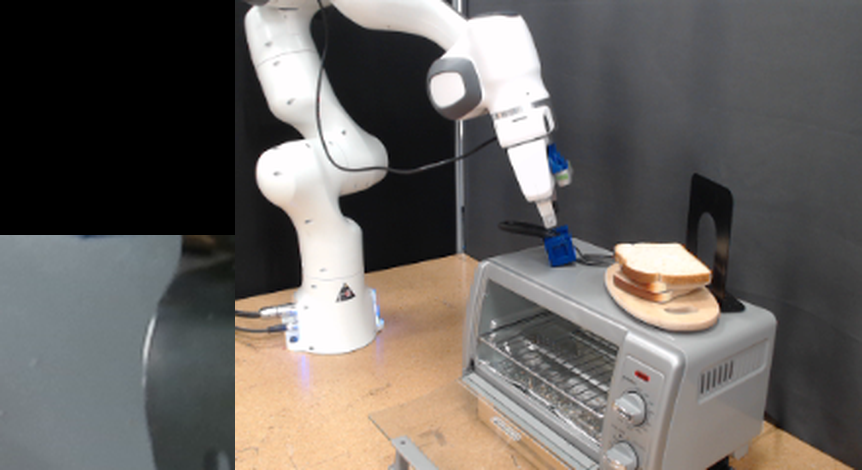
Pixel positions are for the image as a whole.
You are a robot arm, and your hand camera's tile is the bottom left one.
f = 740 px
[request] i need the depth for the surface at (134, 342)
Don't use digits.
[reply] five inches
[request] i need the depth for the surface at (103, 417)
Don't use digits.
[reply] five inches
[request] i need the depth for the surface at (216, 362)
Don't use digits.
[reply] five inches
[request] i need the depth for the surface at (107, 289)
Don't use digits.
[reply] five inches
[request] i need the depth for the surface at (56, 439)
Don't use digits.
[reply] five inches
